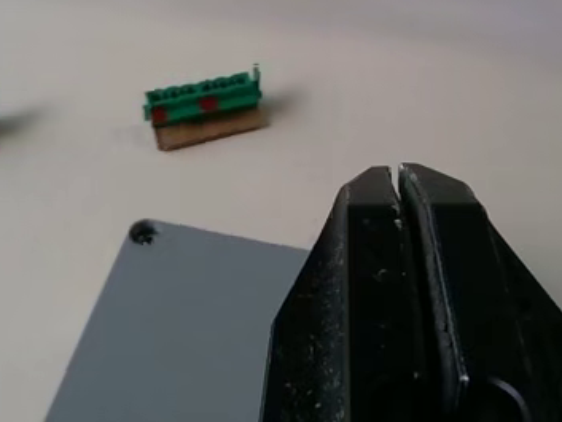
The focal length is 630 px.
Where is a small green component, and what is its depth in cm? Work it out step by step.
Pixel: (167, 105)
Endpoints: (144, 112), (259, 85)
Size in pixels = √((259 − 144)² + (112 − 85)²) = 118 px
Physical size ≈ 4.7 cm
Depth = focal length × physical size / size in pixels = 630 × 4.7 / 118 = 25.1 cm
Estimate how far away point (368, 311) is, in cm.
6.3
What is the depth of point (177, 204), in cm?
23.9
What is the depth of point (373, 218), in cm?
7.3
